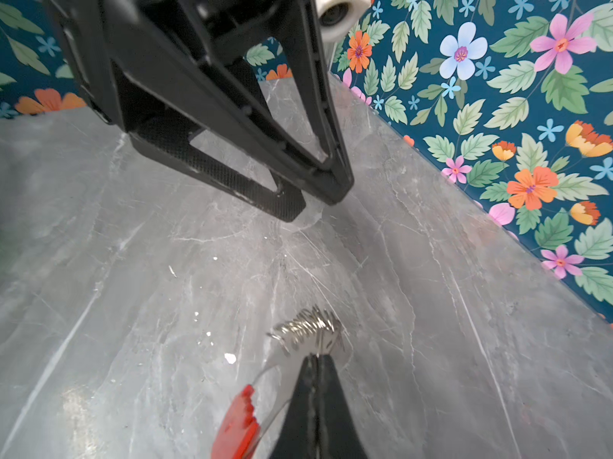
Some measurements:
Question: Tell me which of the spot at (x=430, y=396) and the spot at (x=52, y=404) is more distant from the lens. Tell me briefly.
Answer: The spot at (x=430, y=396) is the more distant one.

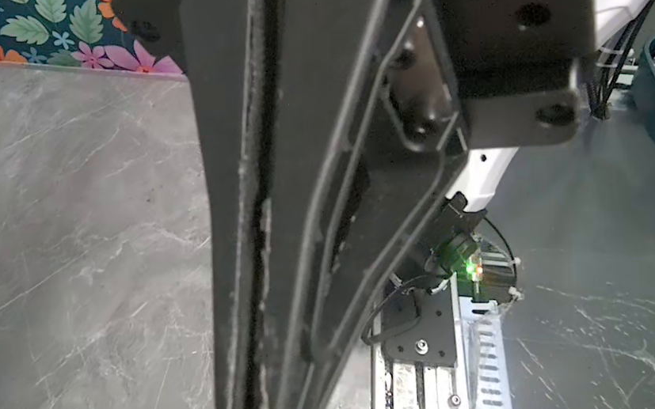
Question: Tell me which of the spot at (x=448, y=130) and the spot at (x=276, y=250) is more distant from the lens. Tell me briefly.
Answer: The spot at (x=448, y=130) is the more distant one.

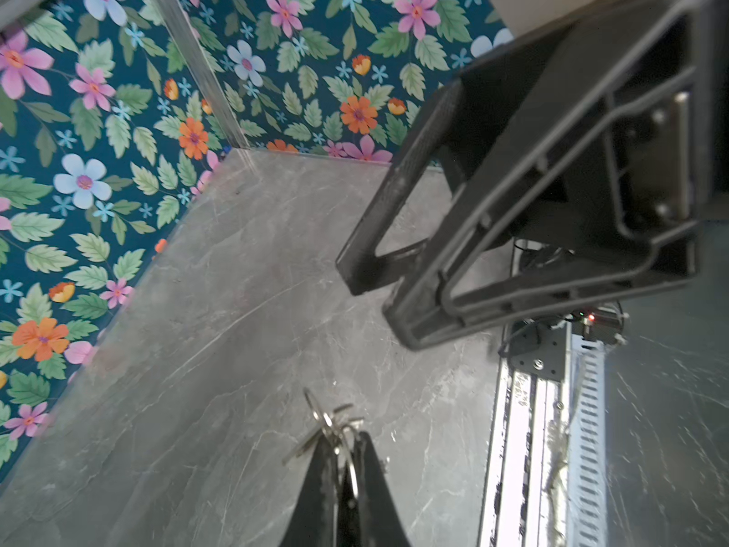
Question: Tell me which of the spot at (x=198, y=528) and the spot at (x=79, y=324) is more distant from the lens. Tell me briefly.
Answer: The spot at (x=79, y=324) is the more distant one.

